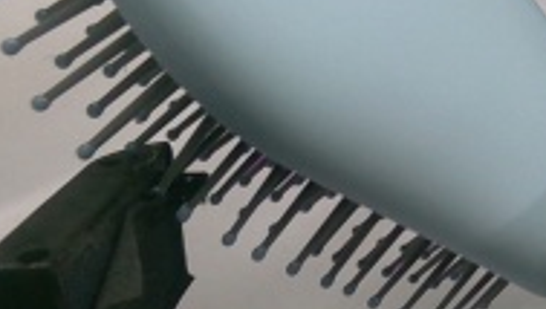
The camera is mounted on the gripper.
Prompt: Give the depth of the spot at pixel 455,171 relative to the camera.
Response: 8.3 cm.

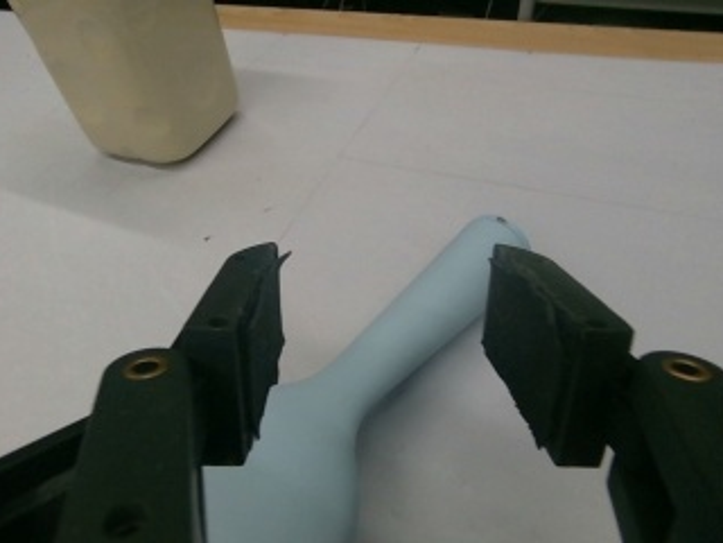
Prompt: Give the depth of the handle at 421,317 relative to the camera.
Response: 17.4 cm.

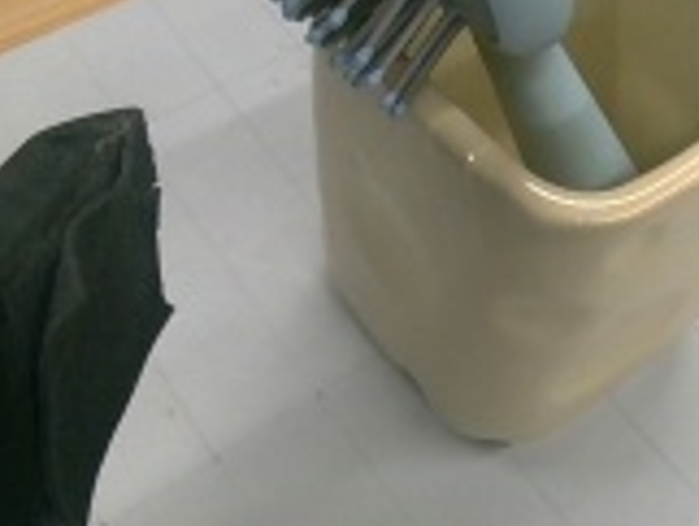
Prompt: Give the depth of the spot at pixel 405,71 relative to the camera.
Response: 13.6 cm.

